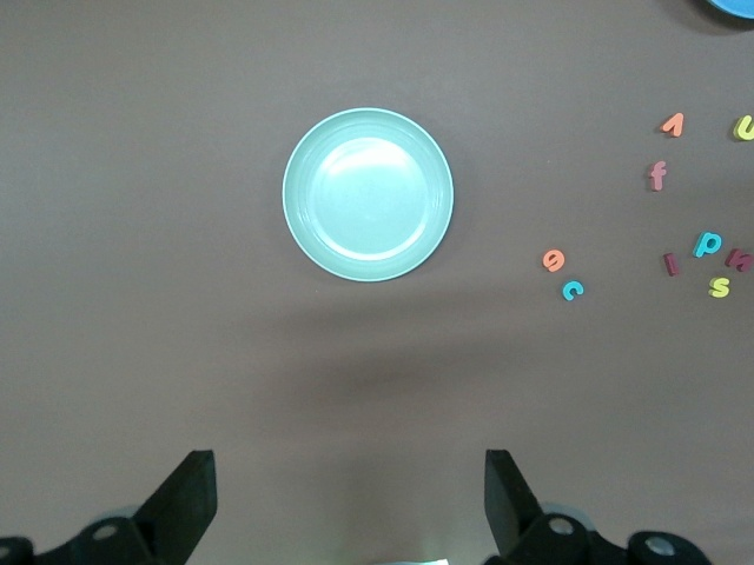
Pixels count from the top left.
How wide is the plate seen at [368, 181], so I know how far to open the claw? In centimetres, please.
19.6
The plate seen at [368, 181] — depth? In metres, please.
0.541
